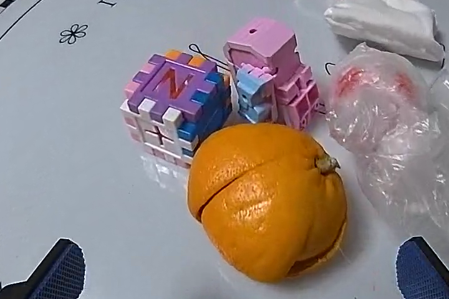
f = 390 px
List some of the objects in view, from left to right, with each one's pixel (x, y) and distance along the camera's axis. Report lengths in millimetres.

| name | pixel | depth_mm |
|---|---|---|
| colorful puzzle cube | [178, 99] | 166 |
| orange fruit | [270, 199] | 131 |
| colorful puzzle cube | [274, 83] | 172 |

